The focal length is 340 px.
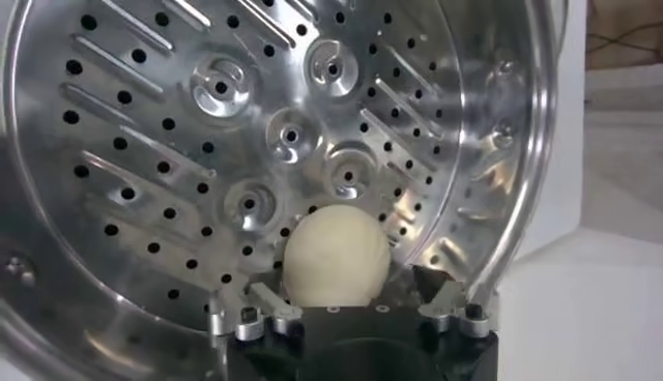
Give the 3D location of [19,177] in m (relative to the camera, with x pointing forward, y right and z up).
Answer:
(0.192, -0.179, 0.011)

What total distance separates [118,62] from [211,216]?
96 mm

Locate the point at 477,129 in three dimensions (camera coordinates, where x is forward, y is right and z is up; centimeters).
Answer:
(25.5, 10.7, 5.0)

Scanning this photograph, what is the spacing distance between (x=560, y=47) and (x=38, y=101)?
61.1 centimetres

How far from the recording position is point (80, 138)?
175 millimetres

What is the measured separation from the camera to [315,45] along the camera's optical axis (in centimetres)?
21.4

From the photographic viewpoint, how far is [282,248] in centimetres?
24.8

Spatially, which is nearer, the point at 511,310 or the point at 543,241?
the point at 511,310

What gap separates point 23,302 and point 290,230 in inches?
5.51

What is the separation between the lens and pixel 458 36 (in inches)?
9.29

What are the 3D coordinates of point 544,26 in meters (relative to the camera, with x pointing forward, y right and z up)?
(0.193, 0.120, 0.097)

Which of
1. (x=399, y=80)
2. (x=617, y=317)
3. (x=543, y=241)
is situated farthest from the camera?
(x=543, y=241)

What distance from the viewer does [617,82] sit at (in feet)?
3.409

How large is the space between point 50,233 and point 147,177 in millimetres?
54

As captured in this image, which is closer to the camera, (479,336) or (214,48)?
(479,336)

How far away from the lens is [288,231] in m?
0.240

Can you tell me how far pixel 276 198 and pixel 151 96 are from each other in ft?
0.301

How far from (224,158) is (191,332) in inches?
5.12

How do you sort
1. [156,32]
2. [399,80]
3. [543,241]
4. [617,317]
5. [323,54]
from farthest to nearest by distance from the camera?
[543,241] → [617,317] → [399,80] → [323,54] → [156,32]

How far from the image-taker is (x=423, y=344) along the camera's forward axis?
0.141 meters

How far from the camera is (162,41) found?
18.1cm

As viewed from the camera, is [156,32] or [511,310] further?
[511,310]

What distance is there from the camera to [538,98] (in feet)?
0.684
